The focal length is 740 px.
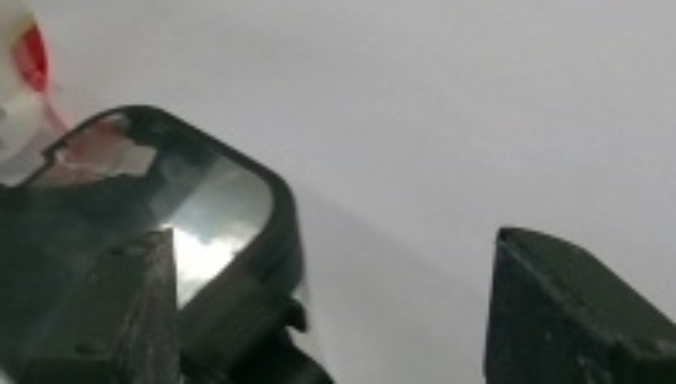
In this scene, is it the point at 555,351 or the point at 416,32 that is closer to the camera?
the point at 555,351

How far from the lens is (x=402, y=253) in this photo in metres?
0.27

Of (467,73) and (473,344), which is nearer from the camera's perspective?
(473,344)

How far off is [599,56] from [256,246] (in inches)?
8.60

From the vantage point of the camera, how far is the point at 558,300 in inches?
3.30

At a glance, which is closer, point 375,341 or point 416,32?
point 375,341

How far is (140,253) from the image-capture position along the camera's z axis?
9.8 centimetres

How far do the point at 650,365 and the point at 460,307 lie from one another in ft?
0.57

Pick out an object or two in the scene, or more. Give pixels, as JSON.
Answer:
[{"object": "jar", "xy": [120, 253]}]

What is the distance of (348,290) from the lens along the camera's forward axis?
25.5cm

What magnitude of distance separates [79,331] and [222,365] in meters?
0.07

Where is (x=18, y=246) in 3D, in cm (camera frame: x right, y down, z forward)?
(-7.8, 1.3, 17.4)

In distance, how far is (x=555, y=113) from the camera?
30.4 centimetres

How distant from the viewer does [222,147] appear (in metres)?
0.19

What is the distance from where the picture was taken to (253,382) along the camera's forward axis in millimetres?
148

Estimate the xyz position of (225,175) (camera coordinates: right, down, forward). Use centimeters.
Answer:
(-2.8, -0.4, 18.2)

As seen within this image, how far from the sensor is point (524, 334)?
0.09m

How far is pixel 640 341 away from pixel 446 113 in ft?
0.80
